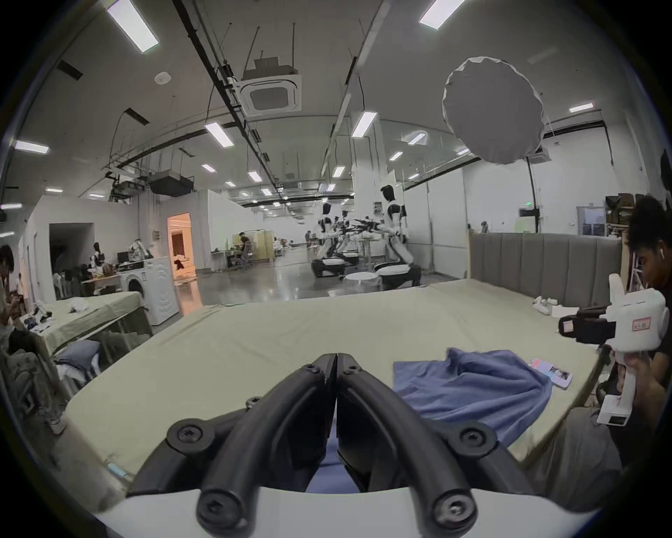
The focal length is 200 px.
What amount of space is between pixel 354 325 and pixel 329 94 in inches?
257.85

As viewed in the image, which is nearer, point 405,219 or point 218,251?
point 405,219

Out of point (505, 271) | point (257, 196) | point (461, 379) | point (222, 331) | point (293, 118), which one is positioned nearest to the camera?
point (461, 379)

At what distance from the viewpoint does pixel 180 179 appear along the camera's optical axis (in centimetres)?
493.3

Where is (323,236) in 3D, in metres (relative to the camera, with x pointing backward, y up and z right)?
(-4.128, 0.696, -0.265)

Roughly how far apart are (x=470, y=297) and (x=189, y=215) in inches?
328.43

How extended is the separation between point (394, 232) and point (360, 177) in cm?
438.7

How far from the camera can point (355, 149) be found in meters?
5.992

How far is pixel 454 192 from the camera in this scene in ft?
8.657

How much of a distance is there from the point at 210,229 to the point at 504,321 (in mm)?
7930

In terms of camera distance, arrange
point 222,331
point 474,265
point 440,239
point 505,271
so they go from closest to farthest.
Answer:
point 222,331
point 505,271
point 474,265
point 440,239

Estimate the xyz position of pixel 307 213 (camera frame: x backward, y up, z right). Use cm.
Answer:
(-835.5, 244.3, -124.6)

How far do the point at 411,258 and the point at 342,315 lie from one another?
231.4cm

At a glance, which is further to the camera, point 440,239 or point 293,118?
point 293,118

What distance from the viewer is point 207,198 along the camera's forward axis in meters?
6.049

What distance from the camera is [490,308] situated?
0.748 meters

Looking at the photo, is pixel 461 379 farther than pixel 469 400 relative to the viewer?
Yes

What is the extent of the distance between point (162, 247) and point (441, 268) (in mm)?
9122

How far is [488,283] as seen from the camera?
109.4 cm

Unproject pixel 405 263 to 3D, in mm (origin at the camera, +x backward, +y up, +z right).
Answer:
(-2926, 90, 1059)

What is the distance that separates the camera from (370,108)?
5.226 m

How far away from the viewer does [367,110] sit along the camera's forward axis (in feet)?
10.763

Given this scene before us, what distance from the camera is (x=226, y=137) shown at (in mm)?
3467
